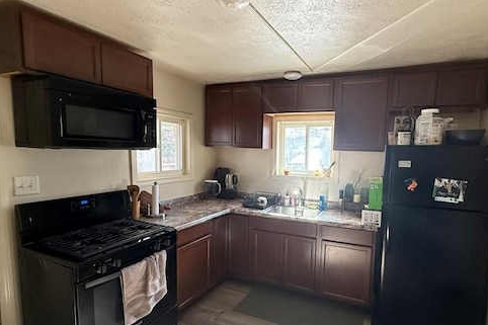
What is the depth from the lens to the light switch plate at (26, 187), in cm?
177.7
